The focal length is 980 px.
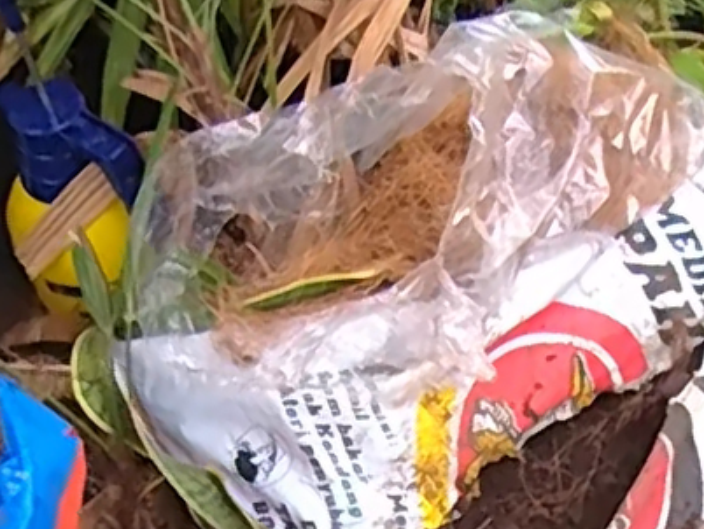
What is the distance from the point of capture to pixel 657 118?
68.6cm

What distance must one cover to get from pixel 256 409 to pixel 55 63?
36.7cm

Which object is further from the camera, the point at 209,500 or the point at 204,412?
the point at 204,412

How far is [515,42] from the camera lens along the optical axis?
675 millimetres

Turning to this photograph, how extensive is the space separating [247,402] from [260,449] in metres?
0.031

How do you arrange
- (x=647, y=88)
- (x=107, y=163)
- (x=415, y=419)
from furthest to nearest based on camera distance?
(x=107, y=163), (x=647, y=88), (x=415, y=419)

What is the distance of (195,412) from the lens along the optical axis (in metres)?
0.635

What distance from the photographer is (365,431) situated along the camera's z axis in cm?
60.6

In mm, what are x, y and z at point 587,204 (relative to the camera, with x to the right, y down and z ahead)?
(157, -40, 648)

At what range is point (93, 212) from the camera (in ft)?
2.593

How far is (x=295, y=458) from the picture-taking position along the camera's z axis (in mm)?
602

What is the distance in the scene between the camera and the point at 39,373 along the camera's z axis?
2.532 feet

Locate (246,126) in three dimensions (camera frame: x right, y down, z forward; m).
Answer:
(-0.062, -0.081, 0.590)

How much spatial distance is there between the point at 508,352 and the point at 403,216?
0.393 ft

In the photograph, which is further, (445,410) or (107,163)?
(107,163)

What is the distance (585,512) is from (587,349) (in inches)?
4.44

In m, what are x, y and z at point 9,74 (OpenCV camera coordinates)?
(-0.253, -0.141, 0.753)

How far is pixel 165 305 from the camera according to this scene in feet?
2.028

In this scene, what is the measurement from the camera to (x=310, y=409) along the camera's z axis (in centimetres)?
60.5

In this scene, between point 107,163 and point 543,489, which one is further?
point 107,163

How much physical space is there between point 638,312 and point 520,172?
153 mm

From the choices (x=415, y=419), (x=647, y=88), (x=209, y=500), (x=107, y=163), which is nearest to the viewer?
(x=209, y=500)

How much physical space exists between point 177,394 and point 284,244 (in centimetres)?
12.1
